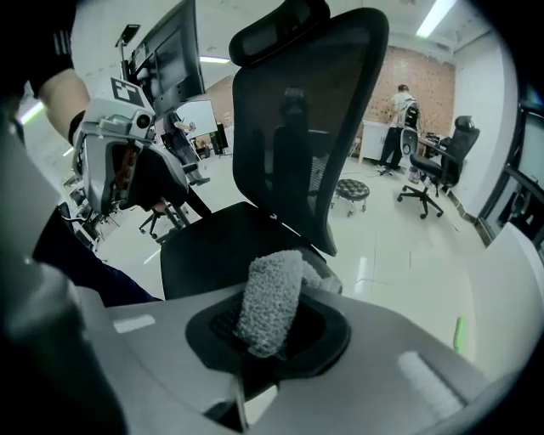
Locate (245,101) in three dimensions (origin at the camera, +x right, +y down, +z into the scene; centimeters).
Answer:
(-9.5, -39.6, 34.0)

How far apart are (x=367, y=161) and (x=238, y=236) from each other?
304.7 cm

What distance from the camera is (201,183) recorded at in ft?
7.31

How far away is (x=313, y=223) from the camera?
0.28 m

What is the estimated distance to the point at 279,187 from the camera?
1.123 feet

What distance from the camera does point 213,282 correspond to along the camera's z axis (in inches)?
12.63

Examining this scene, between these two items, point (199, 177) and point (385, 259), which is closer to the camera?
point (385, 259)

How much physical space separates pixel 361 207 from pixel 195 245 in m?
1.44

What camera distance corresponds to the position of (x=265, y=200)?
0.43m

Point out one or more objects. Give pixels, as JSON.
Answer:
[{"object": "cloth", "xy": [272, 289]}]

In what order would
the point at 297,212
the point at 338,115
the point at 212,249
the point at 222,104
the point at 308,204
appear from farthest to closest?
the point at 222,104
the point at 212,249
the point at 297,212
the point at 308,204
the point at 338,115

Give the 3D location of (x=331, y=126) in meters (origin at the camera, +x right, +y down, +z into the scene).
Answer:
(0.097, -0.153, 0.175)

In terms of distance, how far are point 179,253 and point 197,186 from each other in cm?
216.6

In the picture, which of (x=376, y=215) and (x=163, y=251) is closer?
(x=163, y=251)

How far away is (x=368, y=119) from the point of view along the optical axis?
5.985 feet

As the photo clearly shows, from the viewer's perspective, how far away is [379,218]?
1044 mm

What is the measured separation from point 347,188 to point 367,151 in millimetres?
1742

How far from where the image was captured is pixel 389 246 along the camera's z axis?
81.1 cm
